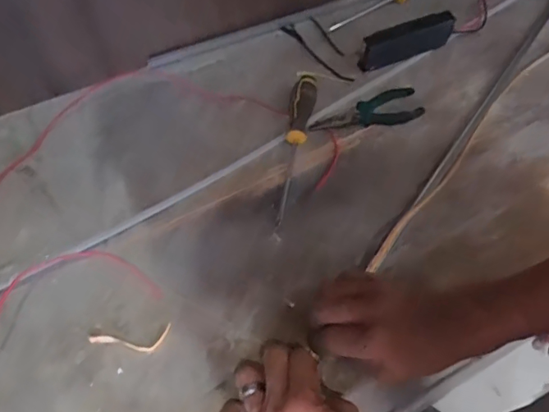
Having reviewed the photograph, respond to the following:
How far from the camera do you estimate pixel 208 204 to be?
1.859ft

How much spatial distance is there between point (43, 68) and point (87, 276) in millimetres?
312

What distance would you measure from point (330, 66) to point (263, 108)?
4.98 inches

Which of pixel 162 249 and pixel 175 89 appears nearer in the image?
pixel 162 249

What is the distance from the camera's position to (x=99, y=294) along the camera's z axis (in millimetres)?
508

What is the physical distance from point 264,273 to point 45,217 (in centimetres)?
27.4

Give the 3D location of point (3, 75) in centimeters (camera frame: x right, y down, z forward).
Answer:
(-36.4, -17.5, 64.5)

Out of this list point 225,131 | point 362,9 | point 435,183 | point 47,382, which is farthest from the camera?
point 362,9

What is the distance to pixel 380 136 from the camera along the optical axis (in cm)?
63.1

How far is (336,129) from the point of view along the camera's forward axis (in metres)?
0.629

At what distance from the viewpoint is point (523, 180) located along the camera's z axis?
1.909ft

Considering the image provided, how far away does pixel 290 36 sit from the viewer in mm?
742

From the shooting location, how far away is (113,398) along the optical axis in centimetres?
44.8

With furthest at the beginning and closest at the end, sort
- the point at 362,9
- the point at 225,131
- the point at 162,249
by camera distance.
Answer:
1. the point at 362,9
2. the point at 225,131
3. the point at 162,249

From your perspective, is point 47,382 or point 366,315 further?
point 47,382

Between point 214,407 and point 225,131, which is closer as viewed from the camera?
point 214,407

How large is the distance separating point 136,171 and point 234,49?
24.8cm

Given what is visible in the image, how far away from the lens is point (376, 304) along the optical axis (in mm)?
412

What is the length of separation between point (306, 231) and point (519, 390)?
1072 mm

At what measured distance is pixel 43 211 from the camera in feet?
1.893

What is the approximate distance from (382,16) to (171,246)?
1.717ft

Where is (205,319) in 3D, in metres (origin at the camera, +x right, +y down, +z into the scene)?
(-0.071, 0.117, 0.495)

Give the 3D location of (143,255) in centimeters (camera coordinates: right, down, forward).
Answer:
(-14.3, 5.4, 52.4)
